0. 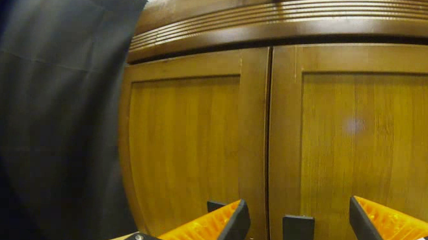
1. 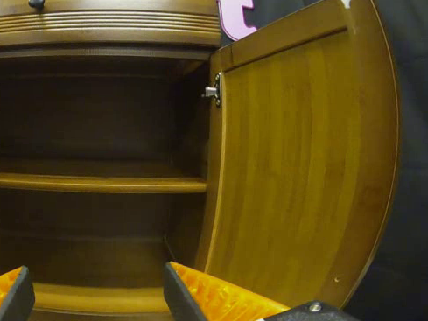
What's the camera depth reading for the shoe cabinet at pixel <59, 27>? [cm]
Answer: 32.9
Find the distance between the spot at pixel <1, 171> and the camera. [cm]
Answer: 39.3
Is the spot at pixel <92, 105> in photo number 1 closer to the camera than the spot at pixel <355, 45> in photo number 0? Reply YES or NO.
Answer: NO
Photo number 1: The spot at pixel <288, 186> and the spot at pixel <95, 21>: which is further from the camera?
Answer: spot at pixel <95, 21>
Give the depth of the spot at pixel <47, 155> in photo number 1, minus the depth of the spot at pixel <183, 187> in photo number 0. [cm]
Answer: 39.1
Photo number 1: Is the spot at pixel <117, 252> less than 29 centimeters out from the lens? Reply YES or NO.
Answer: NO
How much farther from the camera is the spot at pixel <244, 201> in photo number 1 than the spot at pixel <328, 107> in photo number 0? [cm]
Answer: 18.9
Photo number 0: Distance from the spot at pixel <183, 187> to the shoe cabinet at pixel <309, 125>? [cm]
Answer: 20.5
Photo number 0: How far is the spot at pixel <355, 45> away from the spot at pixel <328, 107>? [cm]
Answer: 8.0
